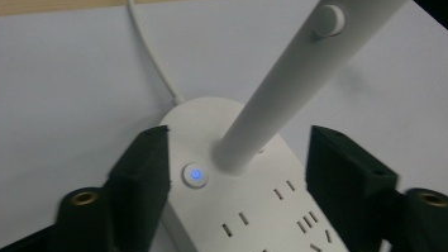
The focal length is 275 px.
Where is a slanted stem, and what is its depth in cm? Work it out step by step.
Position in the image: (300, 71)
Endpoints: (292, 38), (330, 76)
Size in the image = √((330 - 292)² + (76 - 38)²) = 54 px
Real size ≈ 2.0 cm
Distance = focal length · real size / size in the image = 275 · 2.0 / 54 = 10.2 cm
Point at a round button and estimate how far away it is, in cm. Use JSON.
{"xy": [195, 174], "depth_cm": 16.4}
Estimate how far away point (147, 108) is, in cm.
21.6
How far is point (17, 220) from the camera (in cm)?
15.0
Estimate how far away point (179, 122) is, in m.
0.18
